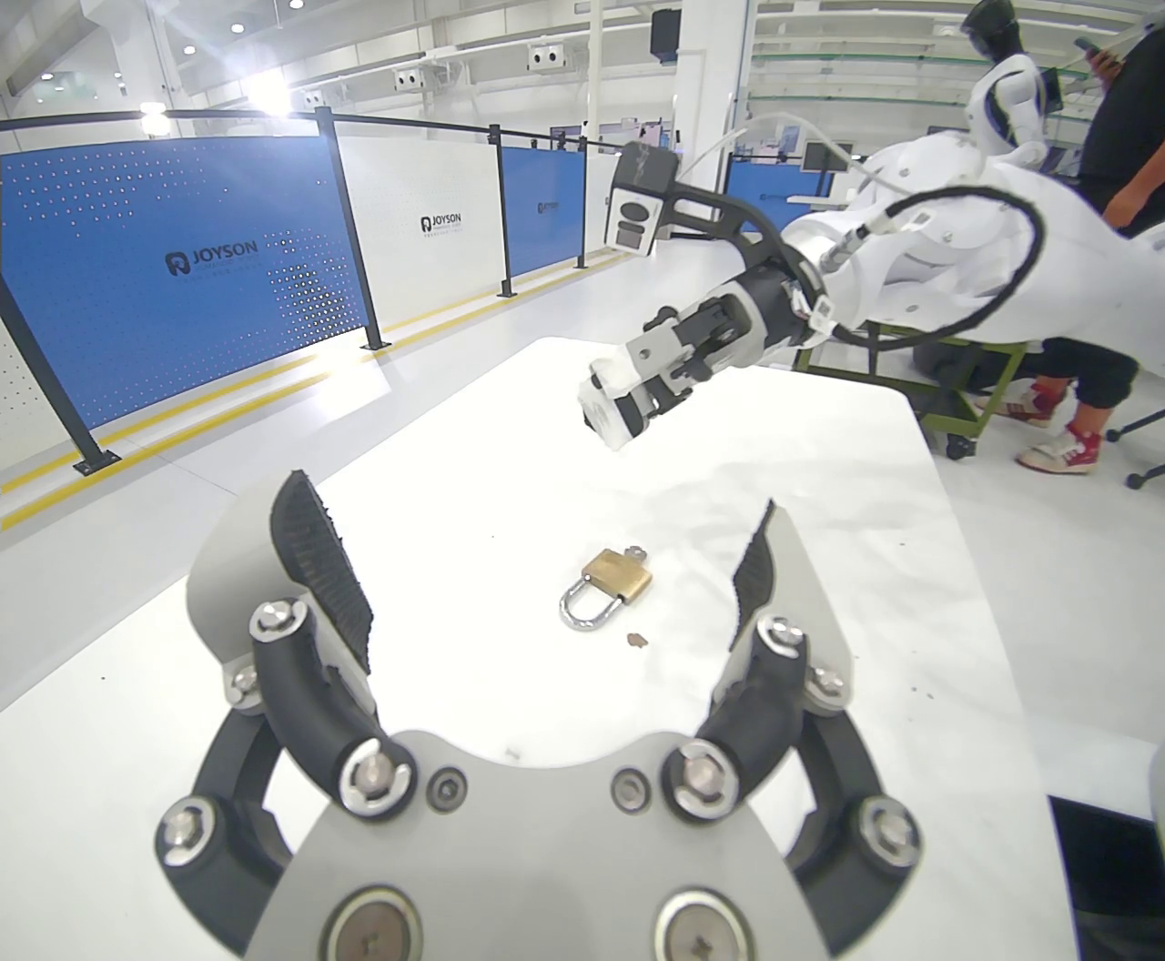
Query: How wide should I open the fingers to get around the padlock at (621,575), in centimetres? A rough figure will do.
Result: 4 cm
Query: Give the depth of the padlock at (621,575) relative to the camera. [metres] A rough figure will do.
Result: 0.33 m
